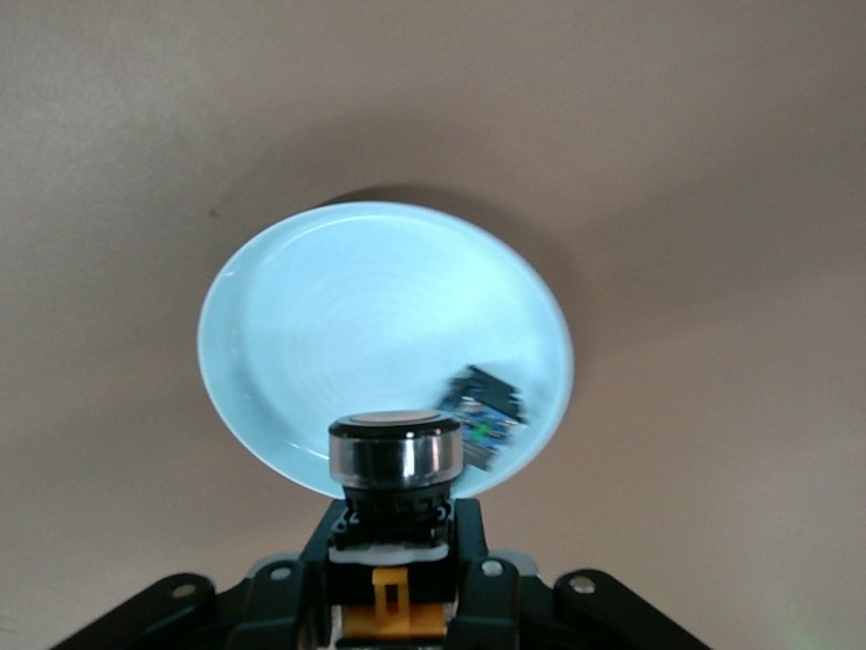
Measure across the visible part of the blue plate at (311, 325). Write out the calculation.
Physical size ≈ 18.5 cm
Edge pixels: (198, 350), (573, 350)
Size in pixels = 573 − 198 = 375 px
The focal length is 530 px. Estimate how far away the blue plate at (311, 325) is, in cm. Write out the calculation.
Depth = focal length × physical size ÷ size in pixels = 530 × 18.5 ÷ 375 = 26.1 cm
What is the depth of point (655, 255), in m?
0.246
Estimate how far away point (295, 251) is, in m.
0.246
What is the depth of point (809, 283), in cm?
25.0
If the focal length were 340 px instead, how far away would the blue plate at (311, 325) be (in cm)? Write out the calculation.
Depth = focal length × physical size ÷ size in pixels = 340 × 18.5 ÷ 375 = 16.8 cm
